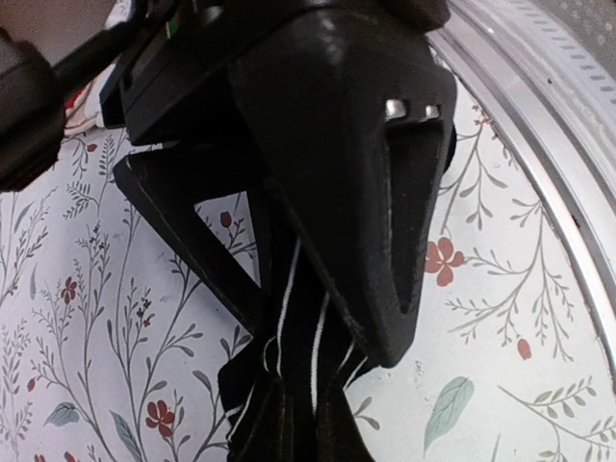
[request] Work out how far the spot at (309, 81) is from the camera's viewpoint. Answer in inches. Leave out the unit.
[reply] 1.7
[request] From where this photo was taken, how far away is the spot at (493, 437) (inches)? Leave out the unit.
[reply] 3.5
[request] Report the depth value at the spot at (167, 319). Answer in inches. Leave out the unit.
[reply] 5.1
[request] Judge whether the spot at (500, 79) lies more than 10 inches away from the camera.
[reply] no
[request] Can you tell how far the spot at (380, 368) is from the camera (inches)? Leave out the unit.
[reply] 4.2
